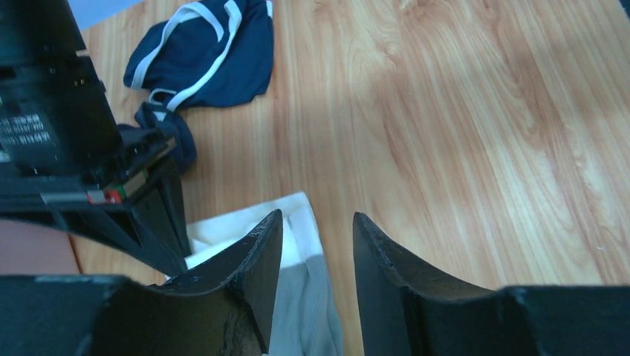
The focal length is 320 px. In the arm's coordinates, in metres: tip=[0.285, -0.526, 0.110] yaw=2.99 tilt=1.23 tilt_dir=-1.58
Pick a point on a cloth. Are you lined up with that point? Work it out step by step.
Cloth: pixel (202, 57)
Spot straight below the gripper: (366, 241)
Gap right in the image: about -0.149 m
Gap up in the image: about 0.180 m
Image right, in the arm's axes = (cos(yaw), sin(yaw)) = (cos(2.99), sin(2.99)) = (-0.989, 0.151)
Image up, in the arm's axes = (-sin(yaw), cos(yaw)) = (-0.151, -0.989)
Move = gap right * image right + gap up * image up = -0.149 * (-0.989, 0.151) + 0.180 * (-0.151, -0.989) = (0.120, -0.201) m
Goal = tip + move = (0.285, -0.526) + (0.120, -0.201) = (0.405, -0.727) m
Length of the move = sqrt(0.120^2 + (-0.201)^2) = 0.234 m
Lined up (within 0.02 m)? 0.234 >= 0.02, so no
